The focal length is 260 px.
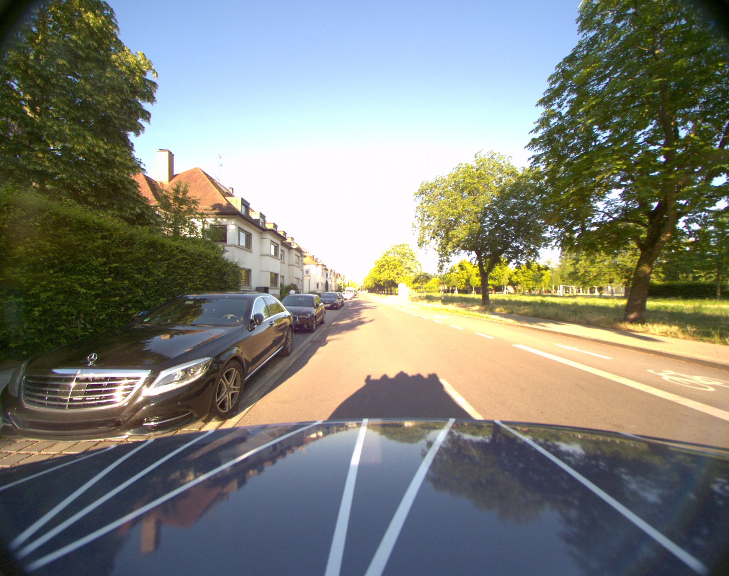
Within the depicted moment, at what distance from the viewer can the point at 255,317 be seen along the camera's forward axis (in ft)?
18.4

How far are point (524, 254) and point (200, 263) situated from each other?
1738 cm

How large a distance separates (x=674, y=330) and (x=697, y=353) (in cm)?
276

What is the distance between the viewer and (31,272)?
4484mm

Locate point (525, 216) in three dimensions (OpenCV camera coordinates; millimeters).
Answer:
(9944, -4602, 15992)

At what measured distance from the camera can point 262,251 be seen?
23303 millimetres

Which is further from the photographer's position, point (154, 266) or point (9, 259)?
point (154, 266)

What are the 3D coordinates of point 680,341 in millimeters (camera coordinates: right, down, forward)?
(8281, 1333, 6746)

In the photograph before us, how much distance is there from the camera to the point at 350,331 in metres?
10.6

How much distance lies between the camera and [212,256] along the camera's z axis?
9.98m

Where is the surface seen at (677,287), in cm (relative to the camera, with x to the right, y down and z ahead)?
(3898, -43, 3202)

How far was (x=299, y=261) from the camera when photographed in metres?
35.3

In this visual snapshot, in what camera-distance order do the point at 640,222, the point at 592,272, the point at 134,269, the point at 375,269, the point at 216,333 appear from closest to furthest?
the point at 216,333
the point at 134,269
the point at 640,222
the point at 592,272
the point at 375,269

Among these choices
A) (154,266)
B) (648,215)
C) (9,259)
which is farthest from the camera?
(648,215)

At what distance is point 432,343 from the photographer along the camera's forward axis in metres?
7.81

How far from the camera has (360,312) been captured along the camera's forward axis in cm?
1978

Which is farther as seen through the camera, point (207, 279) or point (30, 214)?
point (207, 279)

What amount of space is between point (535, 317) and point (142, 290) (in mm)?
15520

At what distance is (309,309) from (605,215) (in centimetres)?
1352

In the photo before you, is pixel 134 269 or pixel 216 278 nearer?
pixel 134 269

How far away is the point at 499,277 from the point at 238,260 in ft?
205

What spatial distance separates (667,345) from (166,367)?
34.2 ft

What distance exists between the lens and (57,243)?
15.7ft
